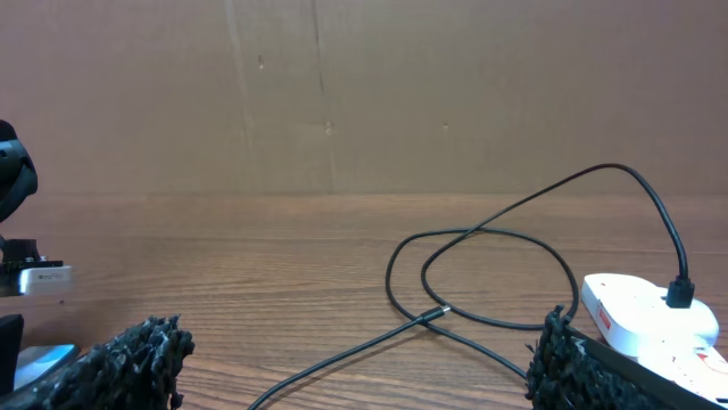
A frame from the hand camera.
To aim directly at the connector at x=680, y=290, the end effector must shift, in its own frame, down.
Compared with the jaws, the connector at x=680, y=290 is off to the right.
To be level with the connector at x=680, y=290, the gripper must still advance 143 mm.
